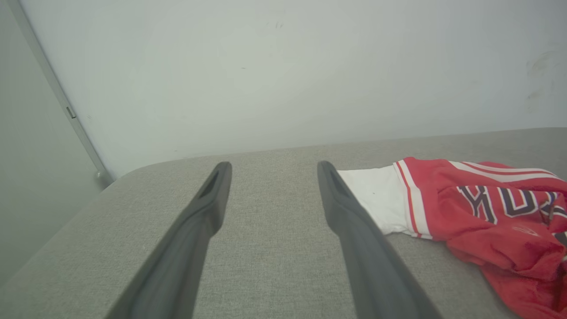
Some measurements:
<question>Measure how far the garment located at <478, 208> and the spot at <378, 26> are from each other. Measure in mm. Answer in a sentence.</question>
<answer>The garment located at <478, 208> and the spot at <378, 26> are 498mm apart.</answer>
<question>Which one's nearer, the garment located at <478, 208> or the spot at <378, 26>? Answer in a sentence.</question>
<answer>Weighing the garment located at <478, 208> against the spot at <378, 26> for camera distance, the nearer is the garment located at <478, 208>.</answer>
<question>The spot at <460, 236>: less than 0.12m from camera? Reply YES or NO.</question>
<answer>NO</answer>
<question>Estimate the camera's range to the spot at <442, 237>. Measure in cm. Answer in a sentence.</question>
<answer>The distance between the lens and the spot at <442, 237> is 21.4cm.</answer>
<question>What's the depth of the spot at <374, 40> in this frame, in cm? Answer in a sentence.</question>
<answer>The estimated depth of the spot at <374, 40> from the camera is 55.7cm.</answer>
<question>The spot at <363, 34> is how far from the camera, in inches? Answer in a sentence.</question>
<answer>From where the picture was taken, the spot at <363, 34> is about 21.7in away.</answer>
